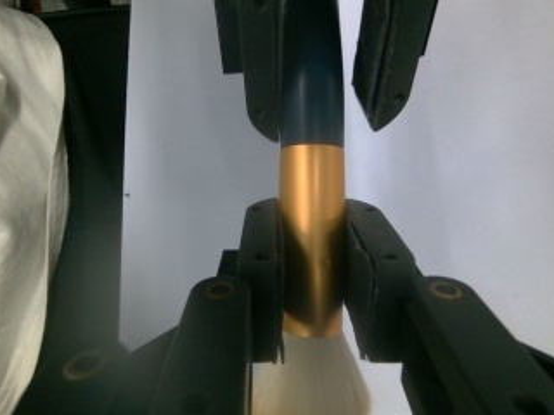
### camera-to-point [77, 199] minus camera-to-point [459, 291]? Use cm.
About 20.7 centimeters.

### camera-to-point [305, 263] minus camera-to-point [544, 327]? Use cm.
About -8.1 centimeters.

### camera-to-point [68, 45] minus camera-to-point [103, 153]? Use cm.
About 7.2 centimeters.

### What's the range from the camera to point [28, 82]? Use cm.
About 27.8 centimeters.

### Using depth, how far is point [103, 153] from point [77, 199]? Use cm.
About 3.9 centimeters.

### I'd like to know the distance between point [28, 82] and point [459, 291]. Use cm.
About 32.3 centimeters.

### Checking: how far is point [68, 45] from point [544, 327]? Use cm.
About 42.0 centimeters.

